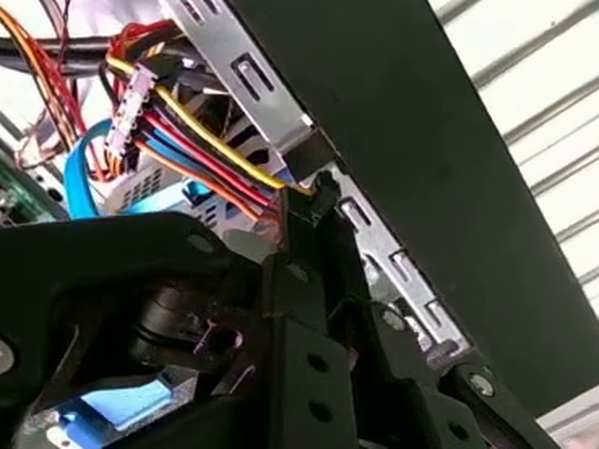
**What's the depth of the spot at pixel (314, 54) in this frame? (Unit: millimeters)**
153 millimeters

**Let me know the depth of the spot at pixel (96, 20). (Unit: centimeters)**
30.4 centimeters

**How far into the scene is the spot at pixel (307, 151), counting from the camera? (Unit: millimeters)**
170 millimeters

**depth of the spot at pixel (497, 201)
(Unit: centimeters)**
17.9 centimeters

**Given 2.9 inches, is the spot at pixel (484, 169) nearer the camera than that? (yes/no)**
no

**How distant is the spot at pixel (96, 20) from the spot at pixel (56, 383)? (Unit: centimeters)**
25.0 centimeters

